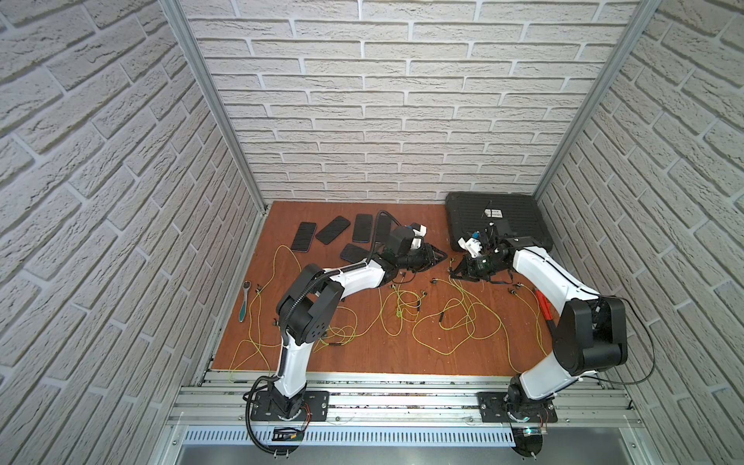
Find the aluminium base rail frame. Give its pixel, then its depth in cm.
(375, 417), 74.8 cm
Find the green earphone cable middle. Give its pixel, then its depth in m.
(400, 304), 0.930 m
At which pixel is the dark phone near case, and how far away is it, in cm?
(383, 223), 118.6 cm
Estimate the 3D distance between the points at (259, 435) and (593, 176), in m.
1.224
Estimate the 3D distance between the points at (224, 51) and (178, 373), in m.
0.910
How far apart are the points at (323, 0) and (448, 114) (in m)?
0.480
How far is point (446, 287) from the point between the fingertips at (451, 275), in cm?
12.6
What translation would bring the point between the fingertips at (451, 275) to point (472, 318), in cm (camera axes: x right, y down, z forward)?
7.6, 14.6, 3.8
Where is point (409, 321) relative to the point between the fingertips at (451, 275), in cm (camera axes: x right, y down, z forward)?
-13.0, 15.1, 2.7
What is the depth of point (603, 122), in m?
0.862
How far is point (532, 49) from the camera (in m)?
0.796
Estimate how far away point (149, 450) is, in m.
0.679
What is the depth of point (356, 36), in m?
0.768
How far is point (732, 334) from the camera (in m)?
0.540
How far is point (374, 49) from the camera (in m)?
0.793
